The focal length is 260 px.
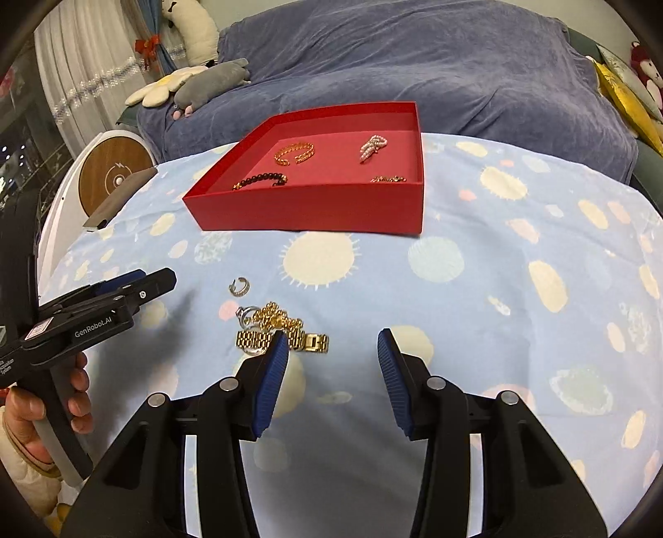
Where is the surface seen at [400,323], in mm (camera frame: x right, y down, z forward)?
(46, 37, 162)

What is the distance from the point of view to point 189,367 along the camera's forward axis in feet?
0.54

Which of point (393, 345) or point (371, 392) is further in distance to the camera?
point (371, 392)

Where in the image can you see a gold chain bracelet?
(295, 152)

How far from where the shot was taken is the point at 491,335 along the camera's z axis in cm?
14.1

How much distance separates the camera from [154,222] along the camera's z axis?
319mm

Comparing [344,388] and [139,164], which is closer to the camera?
[344,388]

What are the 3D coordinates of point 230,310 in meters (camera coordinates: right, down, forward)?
(-0.082, 0.034, 0.193)

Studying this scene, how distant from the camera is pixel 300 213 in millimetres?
217

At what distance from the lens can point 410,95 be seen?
2.010 ft

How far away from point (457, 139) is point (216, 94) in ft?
3.91

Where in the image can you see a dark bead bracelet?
[261, 180]

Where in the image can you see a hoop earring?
(239, 287)

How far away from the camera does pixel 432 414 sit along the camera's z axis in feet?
0.22

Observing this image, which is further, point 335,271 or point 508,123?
point 508,123

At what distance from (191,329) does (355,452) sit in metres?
0.16

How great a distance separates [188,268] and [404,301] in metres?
0.21

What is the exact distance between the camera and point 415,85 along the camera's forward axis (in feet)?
1.98

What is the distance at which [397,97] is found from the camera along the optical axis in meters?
0.63

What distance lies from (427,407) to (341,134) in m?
0.39

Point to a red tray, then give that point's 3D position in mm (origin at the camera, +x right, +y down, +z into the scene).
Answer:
(306, 211), at (-21, -48, 213)
